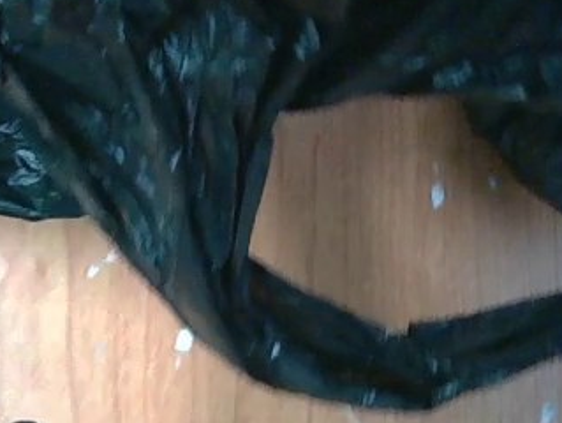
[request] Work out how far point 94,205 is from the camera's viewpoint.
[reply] 9.6 cm
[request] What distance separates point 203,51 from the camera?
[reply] 8.0 cm
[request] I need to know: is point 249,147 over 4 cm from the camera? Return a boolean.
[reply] true
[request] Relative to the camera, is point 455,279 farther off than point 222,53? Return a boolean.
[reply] true
